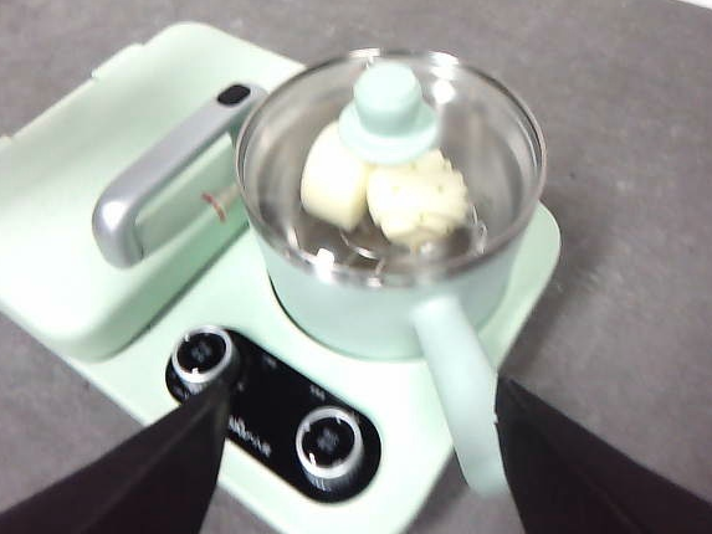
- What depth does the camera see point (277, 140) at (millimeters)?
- 313 mm or so.
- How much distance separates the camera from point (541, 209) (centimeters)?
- Around 37.7 cm.
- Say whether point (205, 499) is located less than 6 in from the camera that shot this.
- yes
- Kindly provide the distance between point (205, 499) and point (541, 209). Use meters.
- Around 0.321 m, point to point.
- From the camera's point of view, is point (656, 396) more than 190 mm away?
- yes
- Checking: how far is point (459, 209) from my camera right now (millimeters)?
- Looks like 299 mm.
